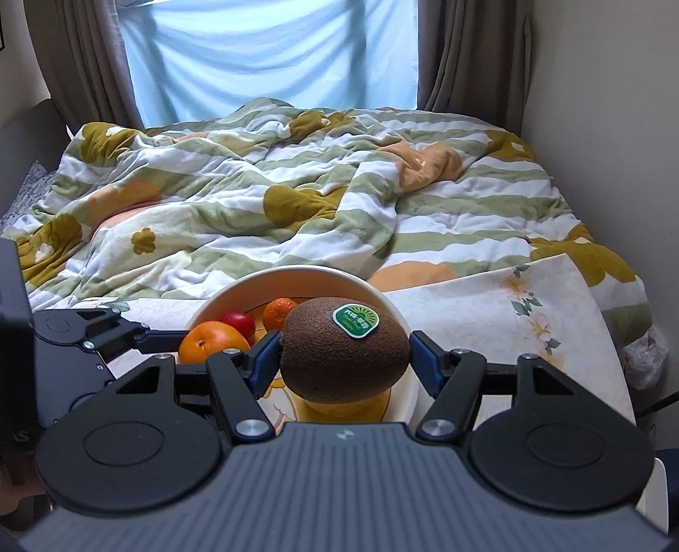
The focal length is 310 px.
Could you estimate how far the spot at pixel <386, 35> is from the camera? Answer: 1065 mm or so.
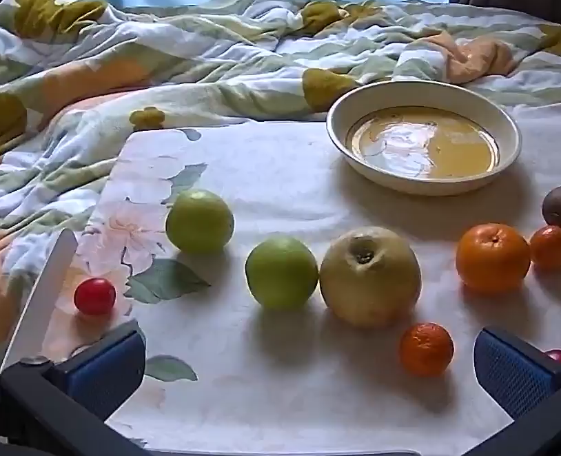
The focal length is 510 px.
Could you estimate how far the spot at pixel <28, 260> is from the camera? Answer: 694 mm or so.
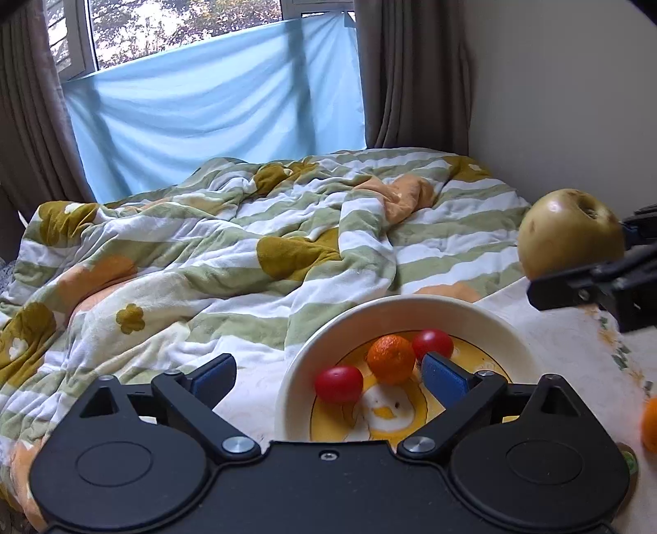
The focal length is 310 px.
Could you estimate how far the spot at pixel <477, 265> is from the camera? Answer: 532 mm or so.
